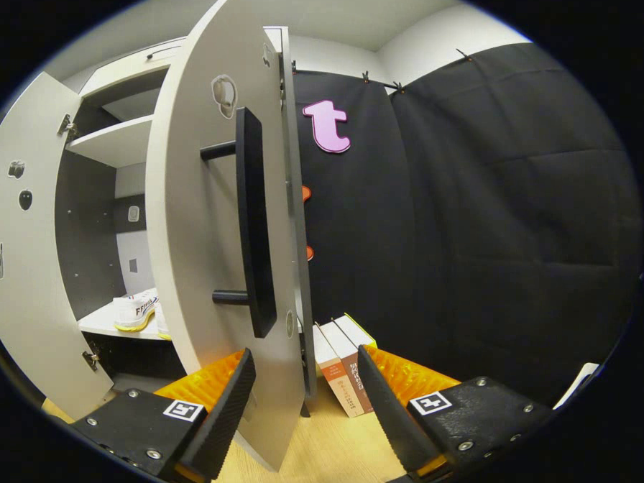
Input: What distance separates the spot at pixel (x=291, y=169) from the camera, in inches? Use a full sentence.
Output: The distance between the lens and the spot at pixel (x=291, y=169) is 12.3 inches.
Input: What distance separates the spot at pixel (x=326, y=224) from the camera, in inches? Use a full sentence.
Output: The distance between the lens and the spot at pixel (x=326, y=224) is 31.7 inches.
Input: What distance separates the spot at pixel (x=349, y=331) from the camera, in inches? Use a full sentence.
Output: The distance between the lens and the spot at pixel (x=349, y=331) is 17.6 inches.
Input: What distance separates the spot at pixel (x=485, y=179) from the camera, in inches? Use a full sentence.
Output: The distance between the lens and the spot at pixel (x=485, y=179) is 26.6 inches.
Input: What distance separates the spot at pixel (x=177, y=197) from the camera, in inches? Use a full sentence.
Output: The distance between the lens and the spot at pixel (x=177, y=197) is 4.0 inches.
